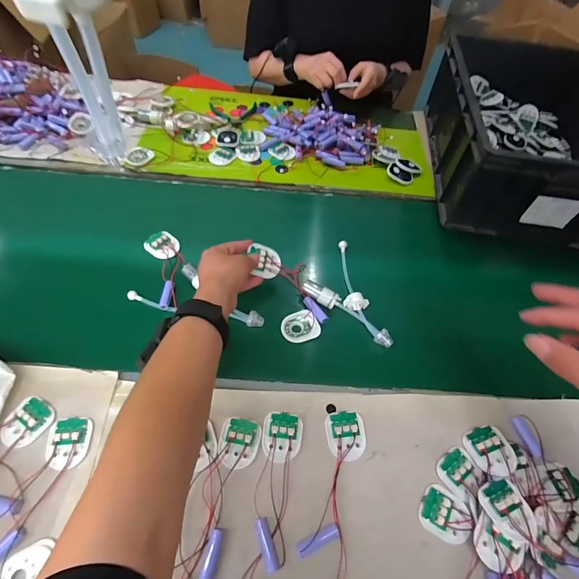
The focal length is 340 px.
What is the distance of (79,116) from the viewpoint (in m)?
0.762

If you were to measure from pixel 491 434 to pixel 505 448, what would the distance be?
0.019 metres

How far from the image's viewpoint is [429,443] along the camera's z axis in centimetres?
44.4

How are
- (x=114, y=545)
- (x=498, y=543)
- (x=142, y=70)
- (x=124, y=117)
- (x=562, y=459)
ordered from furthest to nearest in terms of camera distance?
(x=142, y=70), (x=124, y=117), (x=562, y=459), (x=498, y=543), (x=114, y=545)

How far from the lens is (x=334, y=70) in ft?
2.596

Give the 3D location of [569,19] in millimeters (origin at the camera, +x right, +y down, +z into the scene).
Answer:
(1236, -1191, 1515)

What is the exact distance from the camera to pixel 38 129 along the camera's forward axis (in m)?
0.744

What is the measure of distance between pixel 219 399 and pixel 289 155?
539 mm

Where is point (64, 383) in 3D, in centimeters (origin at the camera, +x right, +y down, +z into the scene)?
(-29.8, 12.4, 45.3)

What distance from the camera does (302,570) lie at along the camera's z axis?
36.8 cm

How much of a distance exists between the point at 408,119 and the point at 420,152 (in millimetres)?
174

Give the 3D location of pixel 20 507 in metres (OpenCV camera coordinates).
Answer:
(-0.301, 0.243, 0.384)

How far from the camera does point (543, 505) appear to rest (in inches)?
15.52

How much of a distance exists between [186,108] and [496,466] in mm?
886

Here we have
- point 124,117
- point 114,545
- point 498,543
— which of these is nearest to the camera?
point 114,545

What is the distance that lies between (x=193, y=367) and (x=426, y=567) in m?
0.342

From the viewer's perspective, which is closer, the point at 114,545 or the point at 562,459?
the point at 114,545

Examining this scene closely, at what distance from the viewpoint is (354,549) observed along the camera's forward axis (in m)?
0.385

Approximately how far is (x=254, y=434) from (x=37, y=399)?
0.285 metres

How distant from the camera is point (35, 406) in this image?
43.8cm

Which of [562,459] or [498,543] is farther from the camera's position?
[562,459]

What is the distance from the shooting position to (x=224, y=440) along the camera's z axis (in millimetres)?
429
